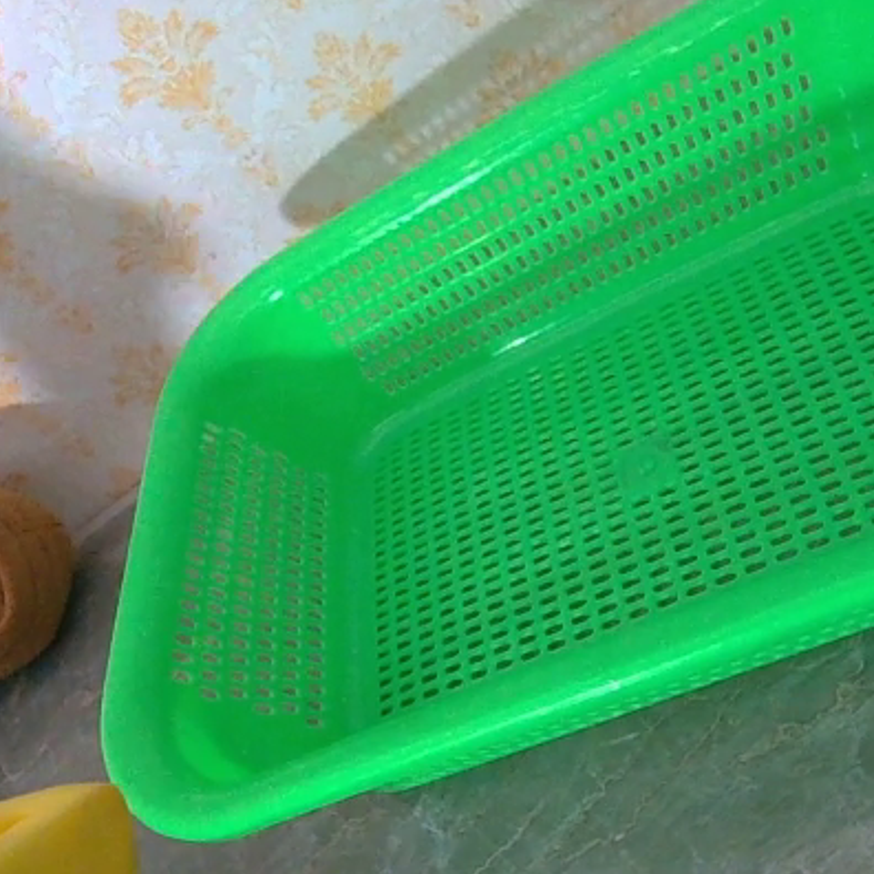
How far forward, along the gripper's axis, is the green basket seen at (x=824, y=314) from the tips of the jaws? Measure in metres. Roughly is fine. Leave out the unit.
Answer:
0.28
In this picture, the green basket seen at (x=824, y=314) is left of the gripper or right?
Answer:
right
